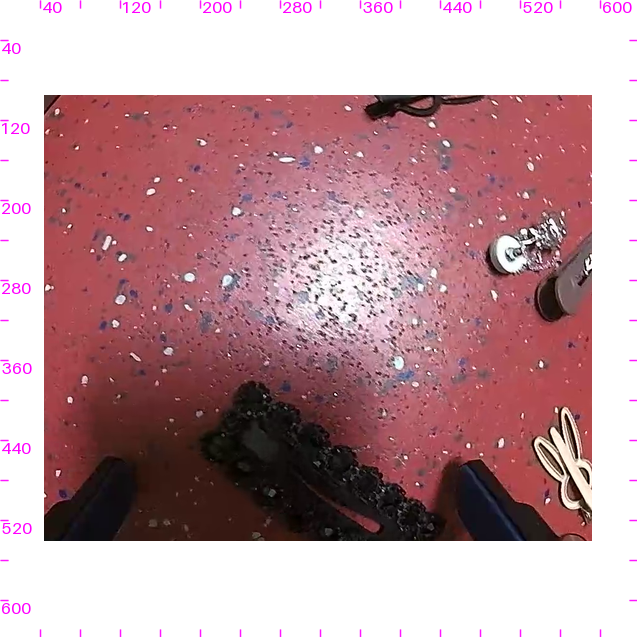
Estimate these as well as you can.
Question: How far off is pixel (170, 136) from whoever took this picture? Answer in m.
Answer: Around 0.12 metres.

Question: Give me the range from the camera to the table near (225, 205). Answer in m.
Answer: Its depth is about 0.12 metres.

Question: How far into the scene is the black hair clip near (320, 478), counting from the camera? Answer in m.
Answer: I'd estimate 0.10 metres.

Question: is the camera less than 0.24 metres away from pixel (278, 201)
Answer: yes

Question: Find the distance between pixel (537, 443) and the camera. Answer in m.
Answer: Approximately 0.12 metres.

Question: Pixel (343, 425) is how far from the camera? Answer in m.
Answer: I'd say 0.11 metres.

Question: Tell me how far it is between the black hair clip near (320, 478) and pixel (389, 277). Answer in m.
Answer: Just about 0.06 metres.

